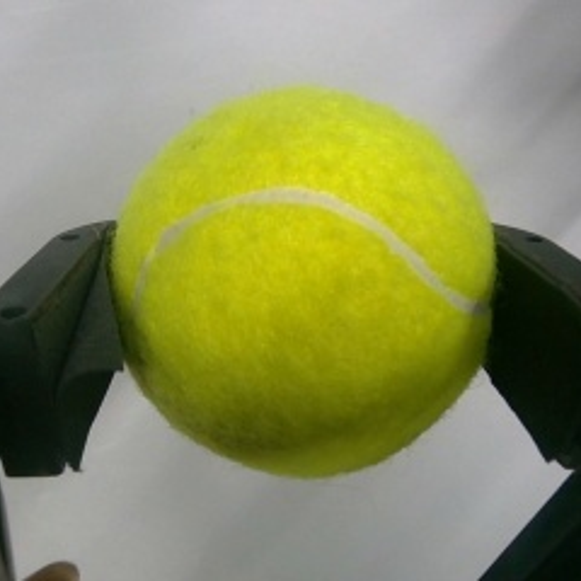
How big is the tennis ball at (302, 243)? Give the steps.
Actual size ≈ 6.8 cm
Opposite edges: (302, 88), (302, 475)
Size in pixels = 475 - 88 = 387 px
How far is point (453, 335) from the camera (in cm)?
8.5
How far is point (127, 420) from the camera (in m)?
0.20
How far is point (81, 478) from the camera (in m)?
0.20
